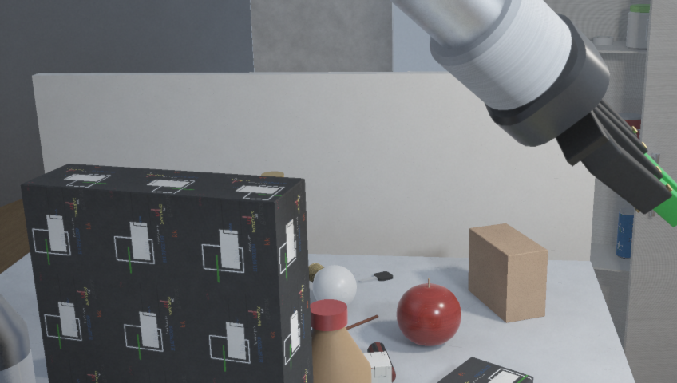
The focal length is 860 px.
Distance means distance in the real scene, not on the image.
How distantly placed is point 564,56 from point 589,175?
0.87 m

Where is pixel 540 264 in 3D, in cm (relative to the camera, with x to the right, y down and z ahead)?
(23.7, 8.6, 100.9)

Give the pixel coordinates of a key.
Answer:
(378, 277)

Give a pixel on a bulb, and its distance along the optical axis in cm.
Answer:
(332, 282), 104.0 cm

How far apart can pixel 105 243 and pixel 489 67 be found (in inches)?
12.23

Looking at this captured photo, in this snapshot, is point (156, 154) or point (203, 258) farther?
point (156, 154)

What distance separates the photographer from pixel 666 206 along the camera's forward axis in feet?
1.64

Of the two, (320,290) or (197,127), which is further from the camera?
(197,127)

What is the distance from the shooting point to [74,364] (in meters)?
0.63

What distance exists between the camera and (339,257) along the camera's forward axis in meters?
1.24

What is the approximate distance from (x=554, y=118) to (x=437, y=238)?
88.4 centimetres

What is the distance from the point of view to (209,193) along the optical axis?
56.0cm

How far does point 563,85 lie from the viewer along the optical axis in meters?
0.41

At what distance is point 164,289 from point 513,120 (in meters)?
0.28

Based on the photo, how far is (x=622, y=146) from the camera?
0.47 m

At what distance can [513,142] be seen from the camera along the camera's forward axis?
124.0cm

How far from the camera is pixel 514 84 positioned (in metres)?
0.41

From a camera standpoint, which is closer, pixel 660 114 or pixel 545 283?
pixel 545 283

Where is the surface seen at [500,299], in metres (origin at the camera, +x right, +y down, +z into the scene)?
(0.194, 0.129, 1.023)

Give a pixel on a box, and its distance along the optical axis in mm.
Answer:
[508, 272], 999 mm
